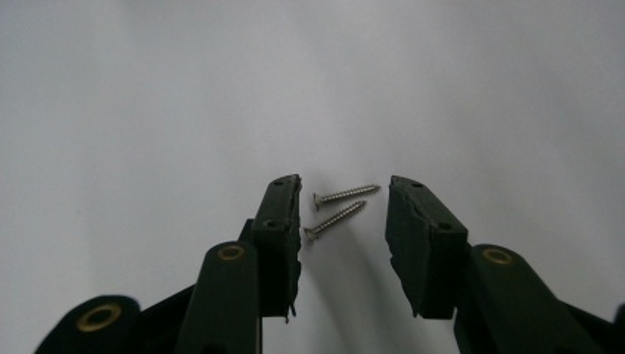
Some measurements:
**Question:** how much farther is the point at (409, 67) compared to the point at (566, 297)
Measure in inches. Answer in JSON.
**Answer:** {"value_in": 1.2}

**Question:** In this picture, how far from the camera is the white table at (148, 111) (inches)? Answer in JSON.
**Answer:** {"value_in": 5.6}

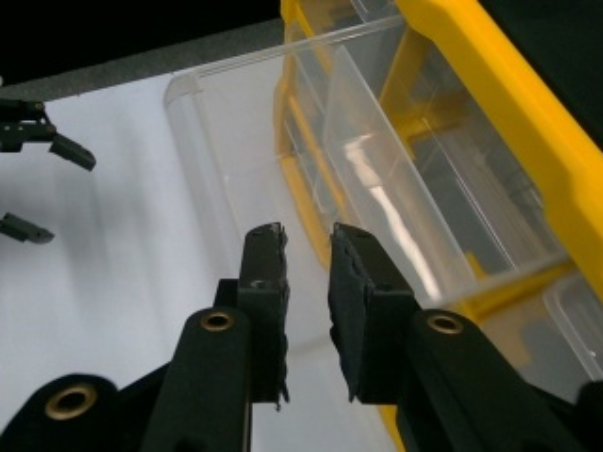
**Question:** how much farther is the point at (78, 63) compared to the point at (291, 251)
Measure in inches. Answer in JSON.
**Answer:** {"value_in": 29.9}

**Question:** In this picture, how far from the camera is the point at (159, 78) (inches)? Answer in JSON.
**Answer:** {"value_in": 21.2}

